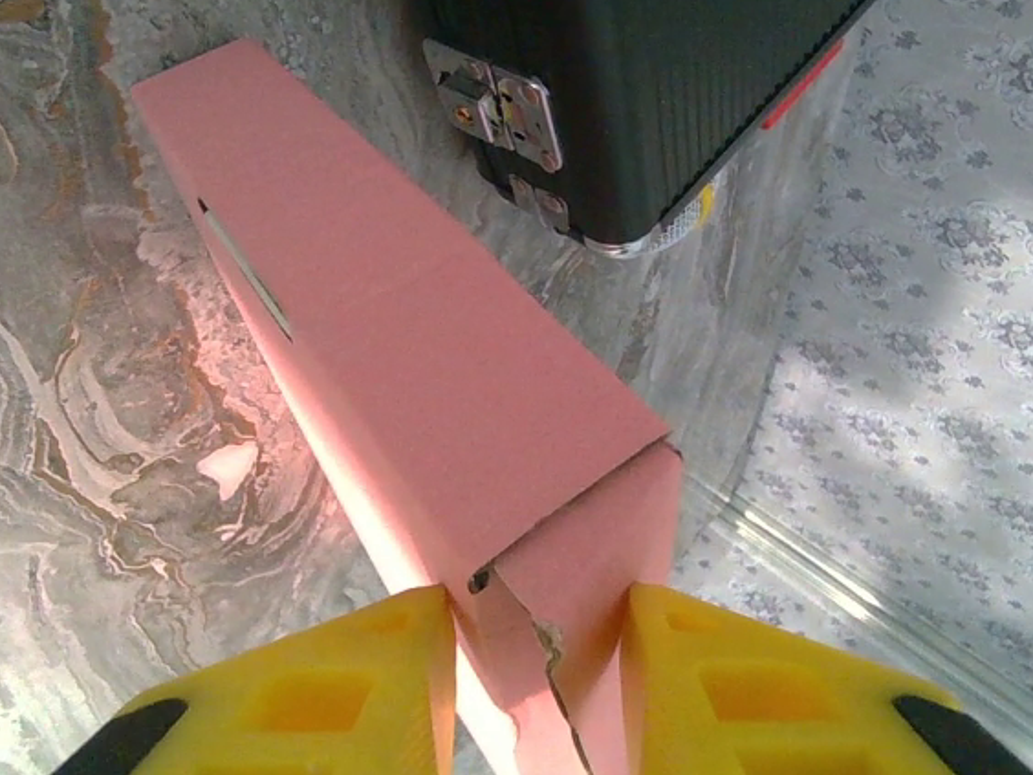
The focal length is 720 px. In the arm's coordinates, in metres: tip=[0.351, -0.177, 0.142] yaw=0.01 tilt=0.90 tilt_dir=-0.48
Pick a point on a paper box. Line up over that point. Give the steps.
Paper box: at (405, 391)
Going straight down, the gripper lands at: (531, 625)
Offset right in the image ≈ 0.005 m (measured in the arm's xy plane; from this camera angle, the point appears left of the landing spot)
Offset up in the image ≈ 0.022 m
Image right, in the arm's axes = (cos(yaw), sin(yaw)) = (cos(0.01), sin(0.01)) = (1.000, 0.010)
Image up, in the arm's axes = (-sin(yaw), cos(yaw)) = (-0.010, 1.000)
Move = offset right × image right + offset up × image up = 0.005 × (1.000, 0.010) + 0.022 × (-0.010, 1.000) = (0.005, 0.022) m
Target = tip + move = (0.351, -0.177) + (0.005, 0.022) = (0.356, -0.155) m
Distance to move = √(0.005² + 0.022²) = 0.023 m
Lined up before the move (within 0.02 m)? 0.023 ≥ 0.02, so no
